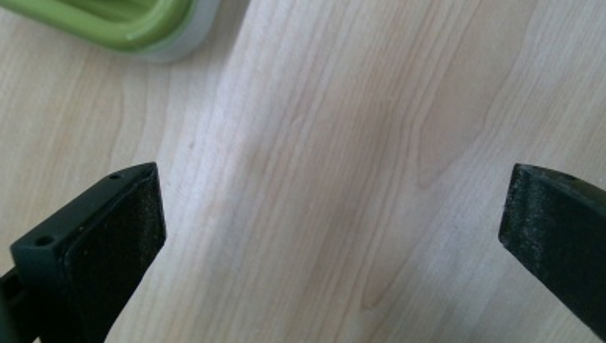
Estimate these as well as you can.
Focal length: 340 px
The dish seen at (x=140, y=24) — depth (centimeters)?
I'd say 10.1 cm.
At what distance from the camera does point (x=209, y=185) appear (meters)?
Point (x=209, y=185) sits about 0.143 m away.
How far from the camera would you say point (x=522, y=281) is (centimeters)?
Its depth is about 14.4 cm.
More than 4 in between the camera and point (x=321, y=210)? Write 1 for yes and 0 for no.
1
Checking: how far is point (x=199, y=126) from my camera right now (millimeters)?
139 mm.
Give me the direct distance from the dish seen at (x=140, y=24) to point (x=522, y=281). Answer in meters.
Roughly 0.174 m.
